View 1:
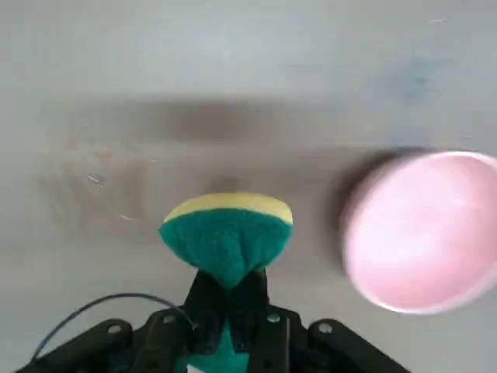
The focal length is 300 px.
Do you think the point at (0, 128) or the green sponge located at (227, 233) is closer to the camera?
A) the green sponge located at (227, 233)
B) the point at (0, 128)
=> A)
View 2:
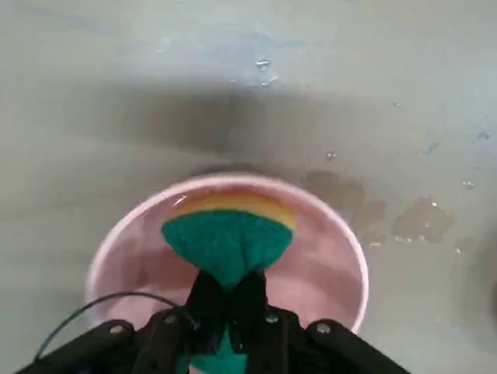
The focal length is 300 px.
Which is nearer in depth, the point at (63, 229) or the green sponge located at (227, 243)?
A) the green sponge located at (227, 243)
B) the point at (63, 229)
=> A)
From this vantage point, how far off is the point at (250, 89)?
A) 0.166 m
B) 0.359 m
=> A)
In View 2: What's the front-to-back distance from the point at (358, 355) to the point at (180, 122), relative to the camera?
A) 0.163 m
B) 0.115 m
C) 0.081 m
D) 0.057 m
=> C)
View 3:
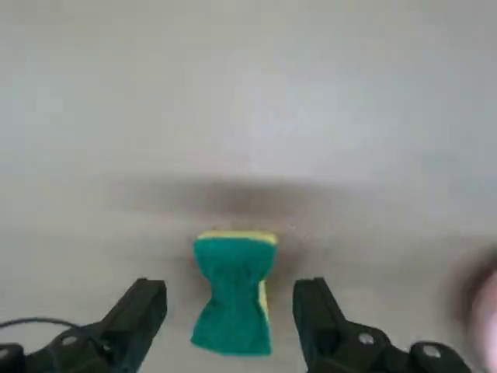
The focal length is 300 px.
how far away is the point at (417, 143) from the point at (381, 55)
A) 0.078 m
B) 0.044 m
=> A)
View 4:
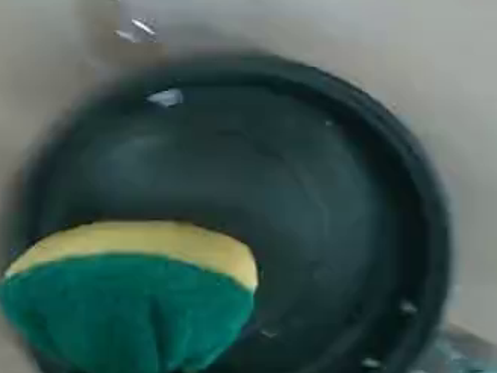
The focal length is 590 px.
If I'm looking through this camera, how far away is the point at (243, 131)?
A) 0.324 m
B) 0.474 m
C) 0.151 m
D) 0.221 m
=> D)
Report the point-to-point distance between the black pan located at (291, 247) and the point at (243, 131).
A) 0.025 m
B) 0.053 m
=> B)
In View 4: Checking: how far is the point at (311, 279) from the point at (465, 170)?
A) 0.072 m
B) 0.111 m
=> A)
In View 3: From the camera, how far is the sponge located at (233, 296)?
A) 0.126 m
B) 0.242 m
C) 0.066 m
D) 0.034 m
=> B)
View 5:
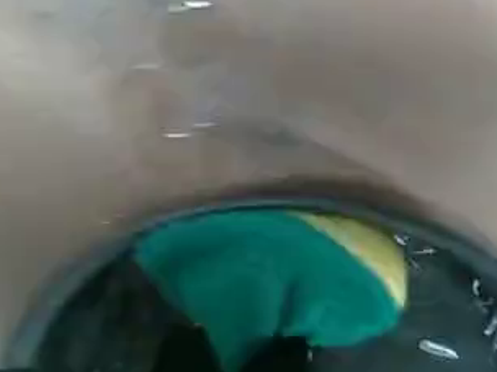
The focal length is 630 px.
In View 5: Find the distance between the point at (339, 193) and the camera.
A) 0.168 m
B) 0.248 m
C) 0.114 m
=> A)
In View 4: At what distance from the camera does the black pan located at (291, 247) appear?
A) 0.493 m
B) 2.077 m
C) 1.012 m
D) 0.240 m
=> D)
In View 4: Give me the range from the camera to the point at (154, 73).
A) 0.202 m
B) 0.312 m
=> A)
